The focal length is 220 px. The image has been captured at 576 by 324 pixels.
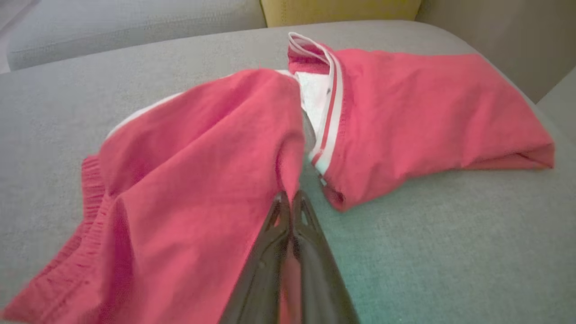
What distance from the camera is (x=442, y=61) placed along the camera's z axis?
0.703 ft

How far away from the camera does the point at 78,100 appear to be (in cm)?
22.5

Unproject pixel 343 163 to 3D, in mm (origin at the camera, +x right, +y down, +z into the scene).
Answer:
(38, -11, 153)

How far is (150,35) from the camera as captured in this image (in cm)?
42.7

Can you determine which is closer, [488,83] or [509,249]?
[509,249]

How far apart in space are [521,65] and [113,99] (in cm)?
55.6

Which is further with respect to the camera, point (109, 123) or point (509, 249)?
point (109, 123)

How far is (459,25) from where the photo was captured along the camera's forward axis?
0.375 m

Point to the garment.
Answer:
[189, 158]

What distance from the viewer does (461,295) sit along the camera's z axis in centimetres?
13.4

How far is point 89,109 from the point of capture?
0.215 m

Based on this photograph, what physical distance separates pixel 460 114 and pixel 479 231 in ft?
0.299

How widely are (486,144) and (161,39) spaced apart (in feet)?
1.805

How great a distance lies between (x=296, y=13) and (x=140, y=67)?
0.300 meters

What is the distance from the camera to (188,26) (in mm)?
432

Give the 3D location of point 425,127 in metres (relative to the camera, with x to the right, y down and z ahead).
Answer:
(0.105, -0.040, 0.167)

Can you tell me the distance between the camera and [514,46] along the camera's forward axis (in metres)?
0.316

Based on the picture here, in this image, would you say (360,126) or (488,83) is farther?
(488,83)
